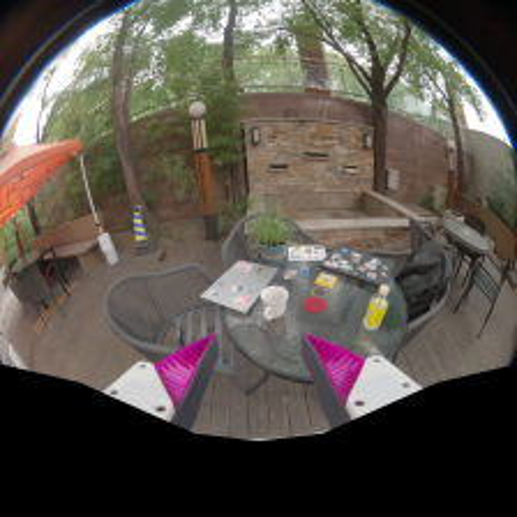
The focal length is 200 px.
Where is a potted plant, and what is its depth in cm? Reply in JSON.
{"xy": [271, 231], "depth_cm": 93.6}
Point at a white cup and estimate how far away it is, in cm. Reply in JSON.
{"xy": [273, 296], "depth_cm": 71.1}
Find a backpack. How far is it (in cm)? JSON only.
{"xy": [423, 280], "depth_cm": 74.8}
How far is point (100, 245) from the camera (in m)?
2.418
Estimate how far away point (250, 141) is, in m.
3.104
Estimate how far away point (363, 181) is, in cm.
345.8
